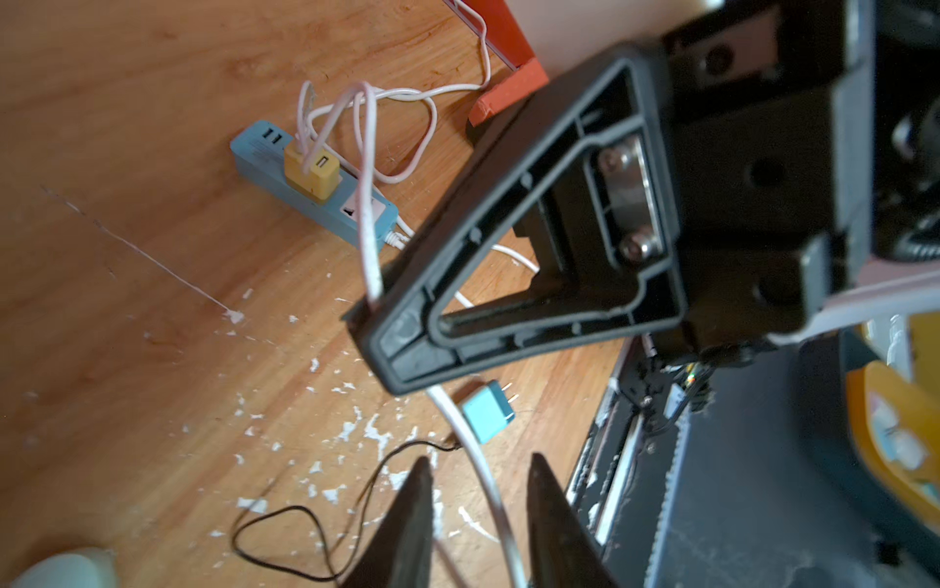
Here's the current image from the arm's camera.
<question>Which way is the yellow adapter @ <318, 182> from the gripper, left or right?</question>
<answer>That's left.</answer>
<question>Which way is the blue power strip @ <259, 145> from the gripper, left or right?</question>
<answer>That's left.</answer>
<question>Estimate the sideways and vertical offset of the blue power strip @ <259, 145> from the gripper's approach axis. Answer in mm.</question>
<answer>To center the blue power strip @ <259, 145> on the tool axis, the gripper moves 207 mm to the left and 57 mm up.</answer>
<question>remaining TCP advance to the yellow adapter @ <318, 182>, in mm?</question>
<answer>240 mm from the fingertips.</answer>
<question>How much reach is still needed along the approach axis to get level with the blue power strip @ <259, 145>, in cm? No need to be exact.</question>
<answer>The blue power strip @ <259, 145> is 28 cm ahead.</answer>
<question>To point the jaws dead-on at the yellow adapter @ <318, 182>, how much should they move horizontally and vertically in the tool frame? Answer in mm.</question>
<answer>The sideways and vertical offset from the gripper's axis to the yellow adapter @ <318, 182> is 140 mm to the left and 31 mm up.</answer>
